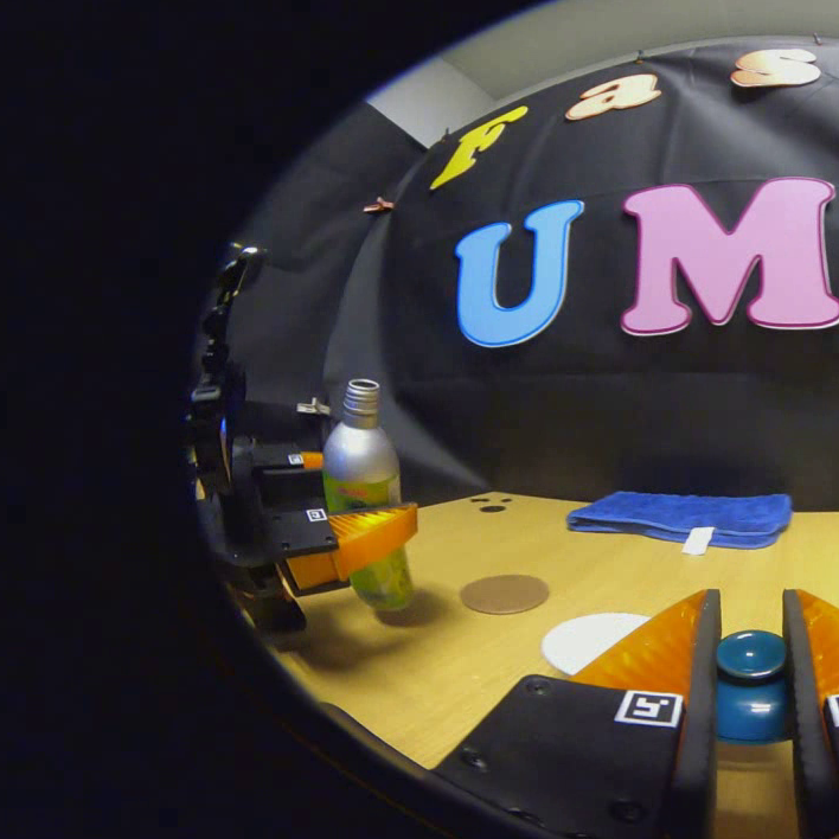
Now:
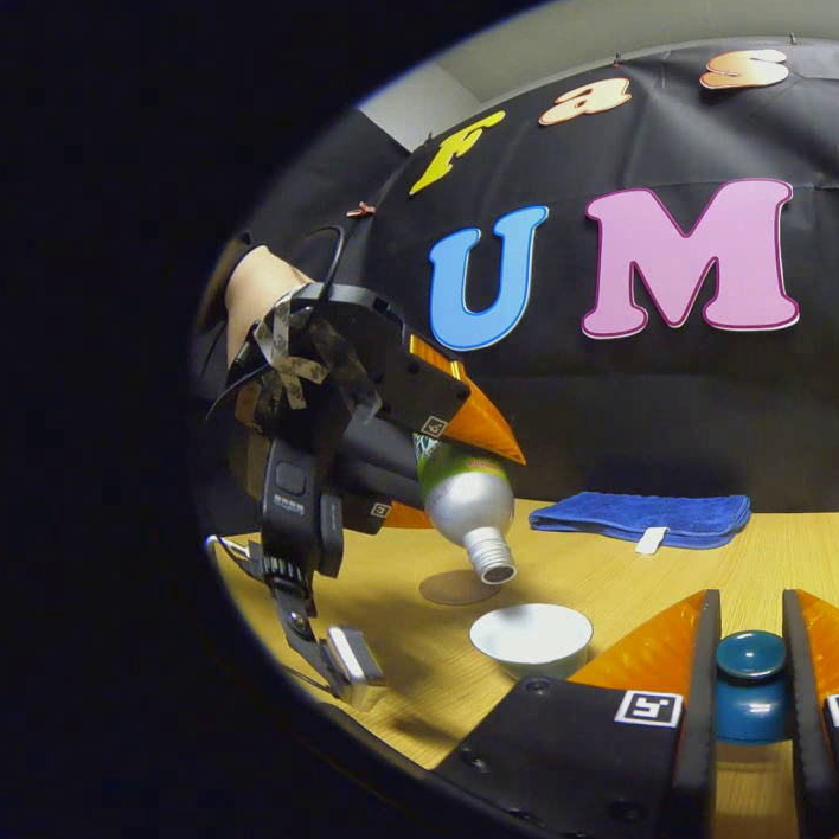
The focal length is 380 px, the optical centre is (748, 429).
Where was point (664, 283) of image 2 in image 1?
[707, 280]
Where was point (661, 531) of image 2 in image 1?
[709, 531]
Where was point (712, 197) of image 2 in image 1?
[754, 195]
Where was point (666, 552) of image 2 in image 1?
[715, 553]
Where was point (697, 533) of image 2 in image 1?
[744, 533]
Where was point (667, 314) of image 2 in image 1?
[711, 312]
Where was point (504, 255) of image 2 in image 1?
[537, 250]
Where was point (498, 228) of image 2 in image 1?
[529, 222]
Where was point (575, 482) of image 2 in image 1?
[612, 482]
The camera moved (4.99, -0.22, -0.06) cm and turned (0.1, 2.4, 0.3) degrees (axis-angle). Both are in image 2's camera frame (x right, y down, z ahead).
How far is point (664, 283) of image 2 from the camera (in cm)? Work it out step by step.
In image 1: (707, 280)
Lens distortion: too large to triangulate
Estimated depth ≈ 62.9 cm
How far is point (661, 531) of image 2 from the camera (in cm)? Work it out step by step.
In image 1: (709, 531)
Lens distortion: too large to triangulate
Estimated depth ≈ 53.9 cm
